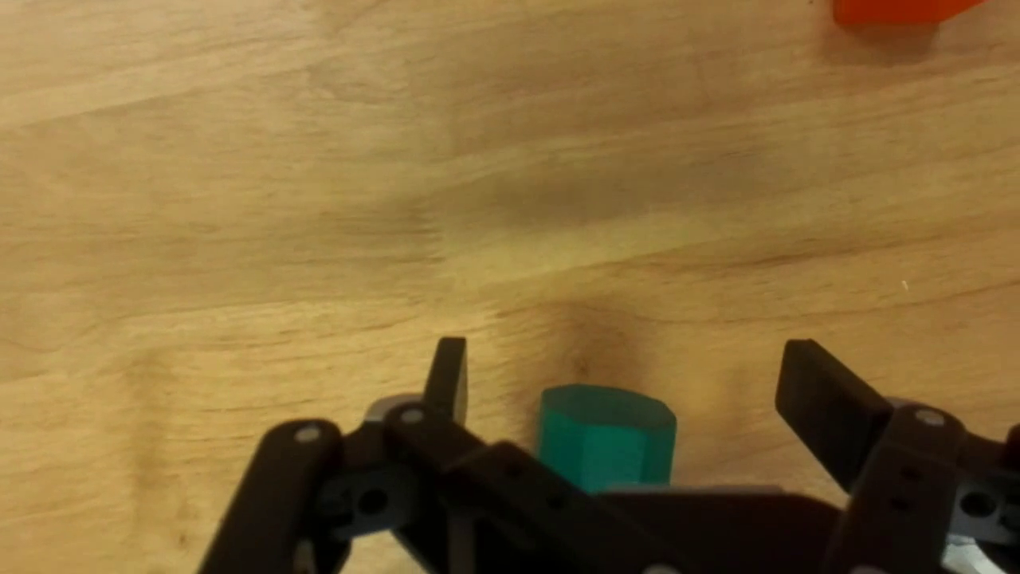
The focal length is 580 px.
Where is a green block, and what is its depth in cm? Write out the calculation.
Pixel: (613, 446)
Edges: (536, 433), (674, 447)
Size in the image = √((674 − 536)² + (447 − 433)²) = 139 px
True size ≈ 3.7 cm
Distance from the camera = focal length × true size ÷ size in the image = 580 × 3.7 ÷ 139 = 15.4 cm
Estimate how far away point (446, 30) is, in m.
0.176
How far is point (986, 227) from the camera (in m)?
0.182
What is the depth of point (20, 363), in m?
0.186
